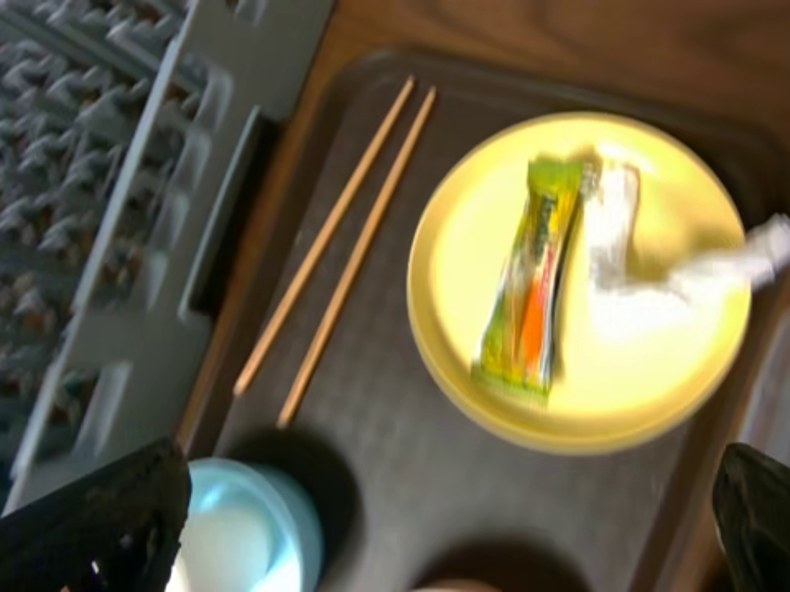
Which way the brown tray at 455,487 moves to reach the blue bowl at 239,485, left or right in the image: left.
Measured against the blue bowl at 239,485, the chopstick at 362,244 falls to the right in the image.
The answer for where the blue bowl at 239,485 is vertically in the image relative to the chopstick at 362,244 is down.
